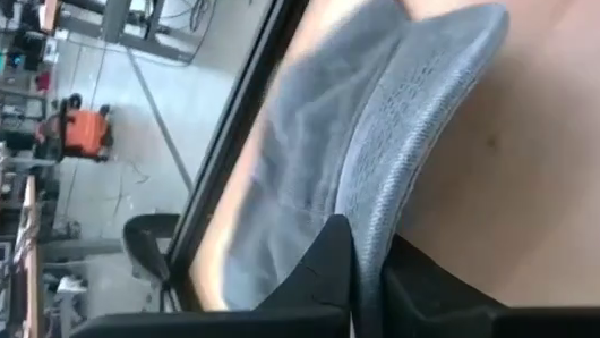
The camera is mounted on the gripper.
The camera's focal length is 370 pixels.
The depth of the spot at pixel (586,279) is 12.4cm.
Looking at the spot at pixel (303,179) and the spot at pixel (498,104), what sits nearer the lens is the spot at pixel (498,104).
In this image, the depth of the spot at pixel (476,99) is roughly 15.9cm.
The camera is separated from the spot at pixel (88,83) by 466.1cm.
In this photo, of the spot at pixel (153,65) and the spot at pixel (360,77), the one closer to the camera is the spot at pixel (360,77).
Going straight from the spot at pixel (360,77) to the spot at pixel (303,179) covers 6.7cm.
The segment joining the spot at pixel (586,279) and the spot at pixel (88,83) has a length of 541.3cm.
